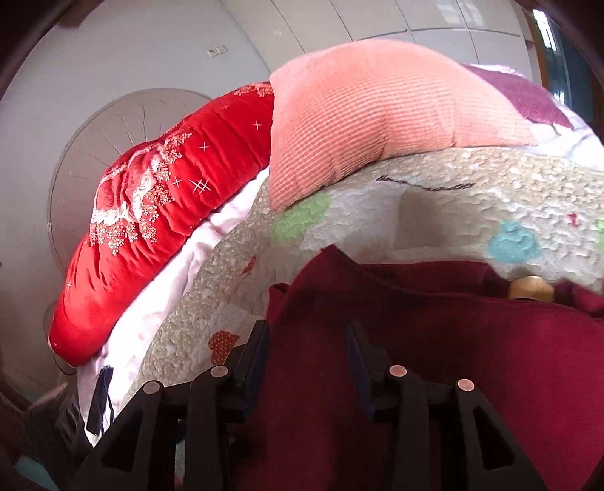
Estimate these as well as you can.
distance from camera to the surface at 225,249 in inches? A rough figure will do.

Roughly 13 in from the viewpoint.

Which is closer to the camera if you compare the surface at 386,397 and the surface at 187,358?

Going with the surface at 386,397.

distance from camera to the surface at 486,175 in inches? A rough figure will do.

Roughly 8 in.

Check whether the distance from the camera to the surface at 349,402 is below 3 in. Yes or no?

no

Is the distance from the camera to the surface at 145,139 smaller than the distance from the camera to the surface at 453,369? Yes or no?

no

